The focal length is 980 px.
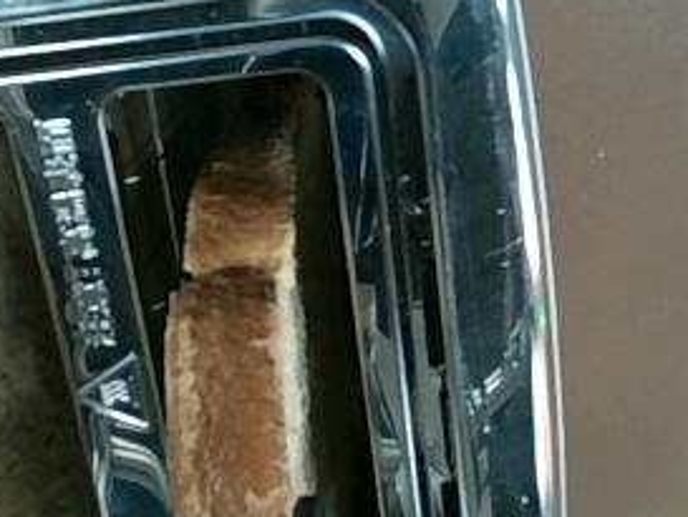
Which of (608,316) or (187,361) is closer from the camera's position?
(187,361)

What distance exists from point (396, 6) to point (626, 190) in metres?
0.22

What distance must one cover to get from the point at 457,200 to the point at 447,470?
0.167ft

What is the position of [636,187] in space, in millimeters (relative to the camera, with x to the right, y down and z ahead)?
(103, -25, 346)

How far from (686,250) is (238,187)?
0.796 feet

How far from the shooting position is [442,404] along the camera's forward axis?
0.565 feet

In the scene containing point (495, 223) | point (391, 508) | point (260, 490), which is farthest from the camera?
point (391, 508)

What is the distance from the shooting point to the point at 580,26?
32.4 centimetres

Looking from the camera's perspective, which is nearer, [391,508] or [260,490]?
[260,490]

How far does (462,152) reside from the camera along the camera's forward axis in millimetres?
154

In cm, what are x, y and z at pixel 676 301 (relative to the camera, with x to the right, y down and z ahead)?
(12.1, 1.5, 36.2)

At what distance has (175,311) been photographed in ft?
0.47

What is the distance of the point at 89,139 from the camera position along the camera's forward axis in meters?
0.15

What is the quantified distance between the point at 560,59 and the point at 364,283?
19.2 centimetres

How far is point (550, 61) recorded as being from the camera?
0.33m

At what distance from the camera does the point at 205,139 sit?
0.591 ft

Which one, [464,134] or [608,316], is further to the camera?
[608,316]

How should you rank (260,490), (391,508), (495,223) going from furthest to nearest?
(391,508) > (495,223) > (260,490)

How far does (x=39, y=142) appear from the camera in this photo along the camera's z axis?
0.15 metres

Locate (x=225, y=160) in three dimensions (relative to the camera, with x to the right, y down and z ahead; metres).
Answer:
(-0.020, -0.016, 0.161)

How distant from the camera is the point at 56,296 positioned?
0.17m

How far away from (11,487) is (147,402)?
1.25 inches
